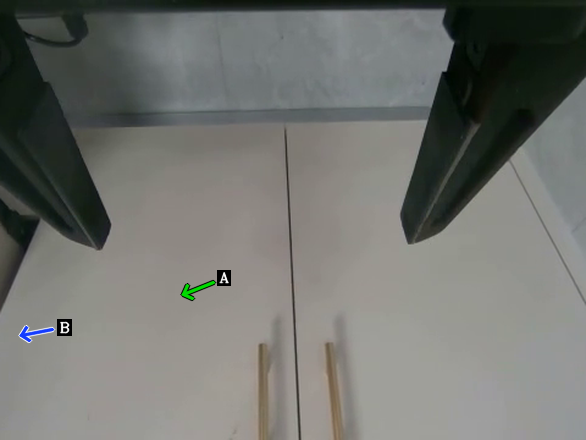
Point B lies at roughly 0.523 m from the camera.
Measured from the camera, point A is 0.566 m away.
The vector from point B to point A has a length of 0.224 m.
